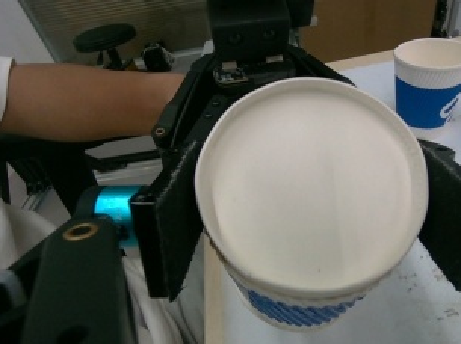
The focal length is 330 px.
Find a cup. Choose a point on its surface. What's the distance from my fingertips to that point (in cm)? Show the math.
Where the fingertips would meet: at (304, 199), depth: about 11.2 cm
Cup: at (428, 107), depth: about 34.9 cm
Forward = object depth - fingertip depth = 34.9 - 11.2 = 23.7 cm
Right of the fingertips: about 15.1 cm
Down from the fingertips: about -8.4 cm
Total distance = sqrt(forward^2 + right^2 + down^2) = sqrt(23.7^2 + 15.1^2 + (-8.4)^2) = 29.3 cm
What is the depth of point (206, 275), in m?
0.283
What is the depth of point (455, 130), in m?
0.385
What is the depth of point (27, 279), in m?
0.067
